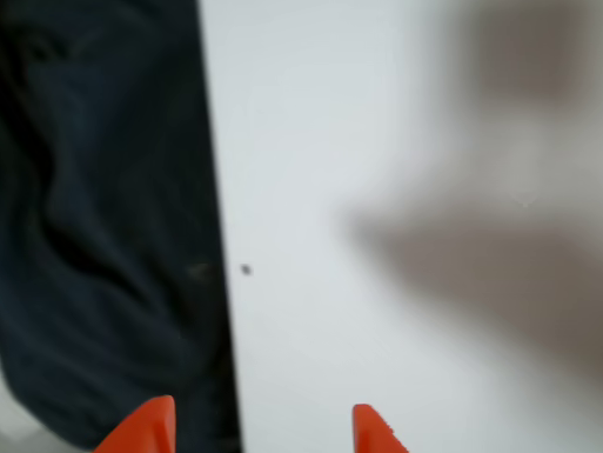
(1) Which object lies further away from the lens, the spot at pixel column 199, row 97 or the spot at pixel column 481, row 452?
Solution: the spot at pixel column 199, row 97
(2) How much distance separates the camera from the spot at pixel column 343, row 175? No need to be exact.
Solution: 17 centimeters
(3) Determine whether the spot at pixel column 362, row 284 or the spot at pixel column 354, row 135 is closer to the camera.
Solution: the spot at pixel column 354, row 135
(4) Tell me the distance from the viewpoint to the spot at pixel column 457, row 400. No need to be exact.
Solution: 17 centimeters
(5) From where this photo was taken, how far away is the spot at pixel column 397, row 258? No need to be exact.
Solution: 16 centimeters
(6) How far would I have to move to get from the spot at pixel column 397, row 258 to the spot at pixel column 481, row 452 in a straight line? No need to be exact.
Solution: 9 centimeters
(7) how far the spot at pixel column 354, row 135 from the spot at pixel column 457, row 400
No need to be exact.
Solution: 12 centimeters
